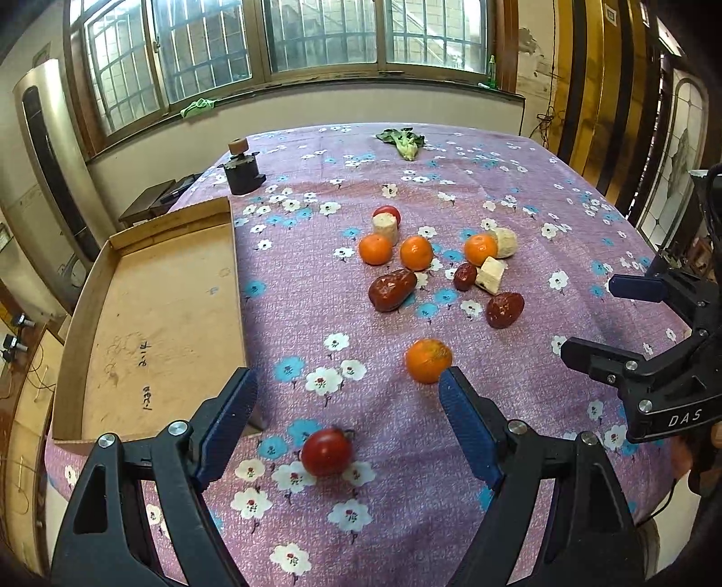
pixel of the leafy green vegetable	(404, 140)
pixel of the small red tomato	(326, 452)
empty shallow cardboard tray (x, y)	(149, 316)
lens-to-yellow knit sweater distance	no yellow knit sweater in view
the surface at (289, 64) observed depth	110.0 cm
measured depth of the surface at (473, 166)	46.0 cm
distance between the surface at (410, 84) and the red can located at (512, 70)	not in this picture
